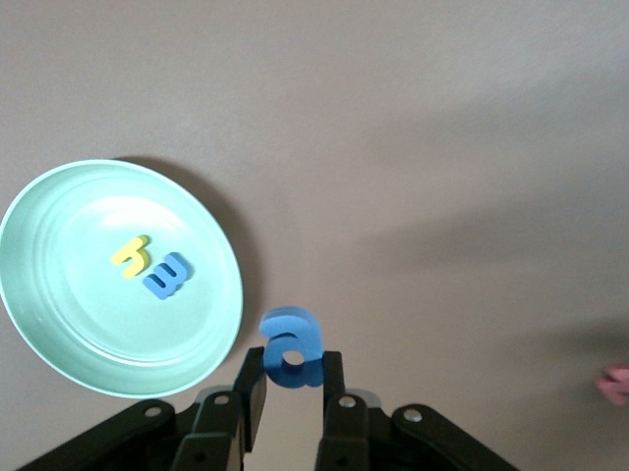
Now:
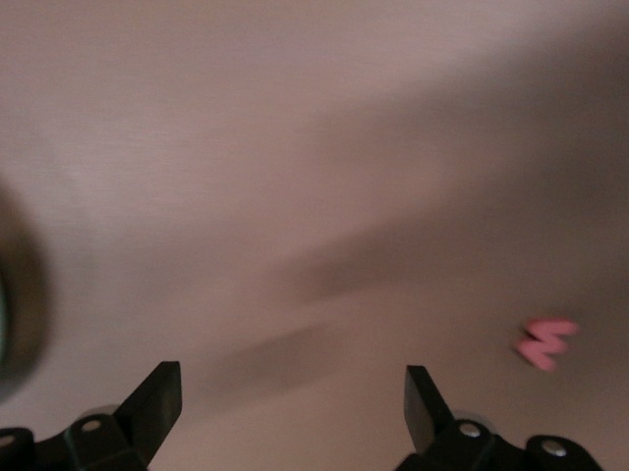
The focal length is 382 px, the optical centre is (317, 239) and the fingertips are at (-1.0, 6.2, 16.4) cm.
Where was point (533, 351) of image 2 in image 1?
[610, 390]
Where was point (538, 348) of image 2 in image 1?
[614, 388]
